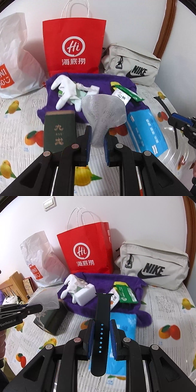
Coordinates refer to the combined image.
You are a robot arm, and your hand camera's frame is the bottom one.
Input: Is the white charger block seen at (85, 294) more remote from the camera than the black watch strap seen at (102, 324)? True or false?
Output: True.
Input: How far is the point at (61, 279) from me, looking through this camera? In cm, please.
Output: Maybe 49.1cm.
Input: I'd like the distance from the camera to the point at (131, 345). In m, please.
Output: 0.065m, roughly.
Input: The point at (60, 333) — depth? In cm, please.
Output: Its depth is about 27.9cm.
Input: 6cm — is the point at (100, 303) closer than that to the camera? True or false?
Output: False.
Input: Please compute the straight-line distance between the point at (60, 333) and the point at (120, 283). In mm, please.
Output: Around 290mm.
